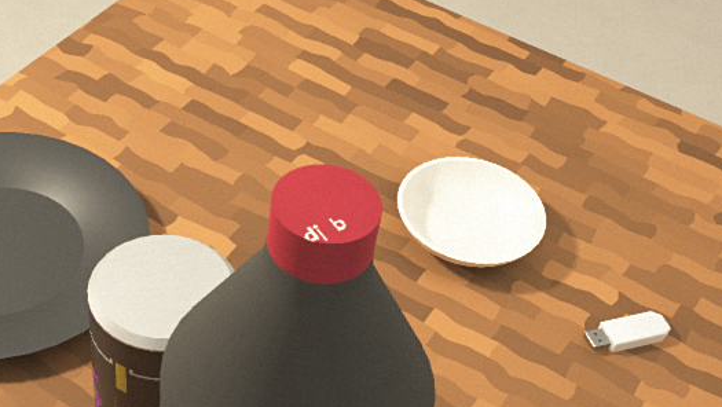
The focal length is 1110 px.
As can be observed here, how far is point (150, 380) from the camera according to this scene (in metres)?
0.521

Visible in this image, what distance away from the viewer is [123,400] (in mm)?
540

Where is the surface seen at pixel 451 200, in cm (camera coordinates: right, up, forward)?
(6.1, 0.2, 75.2)

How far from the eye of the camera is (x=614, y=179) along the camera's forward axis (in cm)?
79.7

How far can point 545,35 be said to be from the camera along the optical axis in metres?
2.358

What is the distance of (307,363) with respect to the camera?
307 mm

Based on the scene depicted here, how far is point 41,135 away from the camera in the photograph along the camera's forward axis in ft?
2.384

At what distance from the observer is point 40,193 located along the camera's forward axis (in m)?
0.705

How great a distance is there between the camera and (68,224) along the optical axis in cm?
68.9

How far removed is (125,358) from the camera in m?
0.513

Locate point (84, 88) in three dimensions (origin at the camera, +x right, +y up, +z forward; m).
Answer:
(-0.199, 0.083, 0.790)
